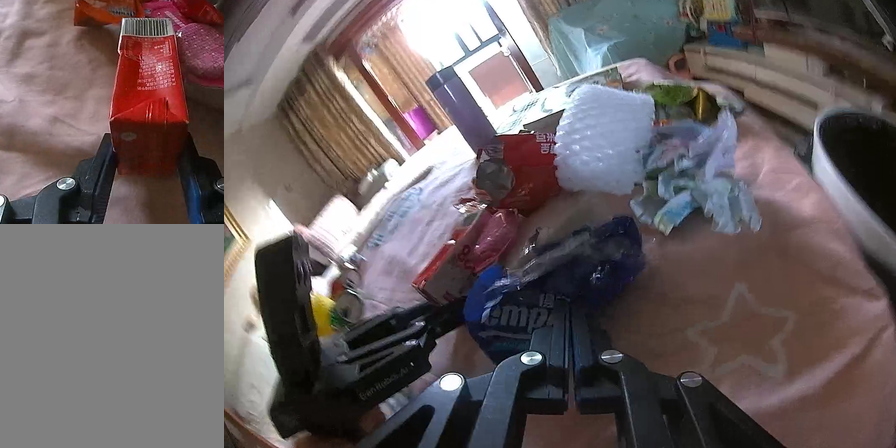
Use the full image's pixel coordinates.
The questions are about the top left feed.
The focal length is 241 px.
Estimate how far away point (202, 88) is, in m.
0.15
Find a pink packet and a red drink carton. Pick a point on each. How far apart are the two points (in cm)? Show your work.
Pink packet: at (206, 53), depth ~ 13.3 cm
Red drink carton: at (148, 88), depth ~ 11.0 cm
Difference across the image ~ 3.8 cm
Depth difference = 13.3 - 11.0 = 2.3 cm
Distance = sqrt(difference across the image**2 + depth difference**2) = sqrt(3.8**2 + 2.3**2) = 4.4 cm
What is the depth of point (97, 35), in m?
0.20
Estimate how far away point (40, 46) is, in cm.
18.1
